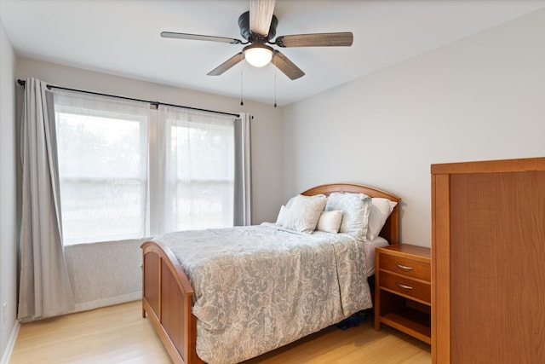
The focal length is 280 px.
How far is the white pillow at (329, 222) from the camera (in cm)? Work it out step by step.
Endpoints: (318, 221), (341, 221)
Real size ~ 24.2 cm
Apparent size = 341 - 318 = 23 px
Distance from the camera = focal length * real size / apparent size = 280 * 24.2 / 23 = 294.6 cm
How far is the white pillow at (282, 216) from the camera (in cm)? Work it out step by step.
Endpoints: (285, 205), (278, 225)
Real size ~ 24.8 cm
Apparent size = sqrt((285 - 278)**2 + (225 - 205)**2) = 21 px
Distance from the camera = focal length * real size / apparent size = 280 * 24.8 / 21 = 330.7 cm
